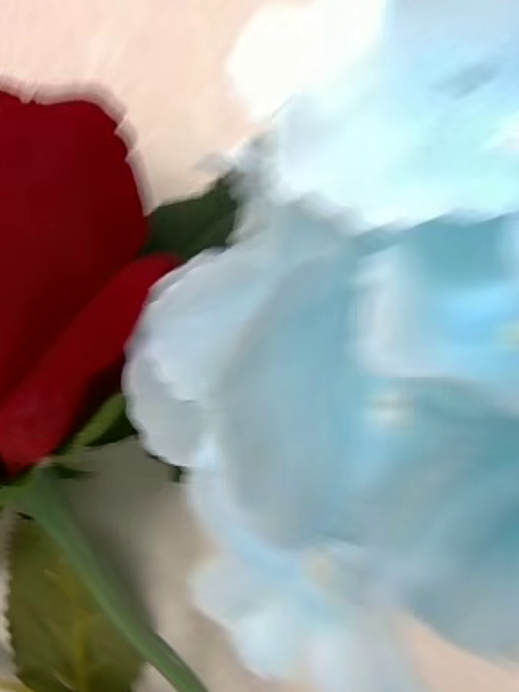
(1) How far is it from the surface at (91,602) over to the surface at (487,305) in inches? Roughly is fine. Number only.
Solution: 5
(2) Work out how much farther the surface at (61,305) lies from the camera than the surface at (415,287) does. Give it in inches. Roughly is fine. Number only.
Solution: 1
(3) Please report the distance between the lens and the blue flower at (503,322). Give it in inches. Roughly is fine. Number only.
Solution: 3
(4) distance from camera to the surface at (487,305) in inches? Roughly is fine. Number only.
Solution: 3
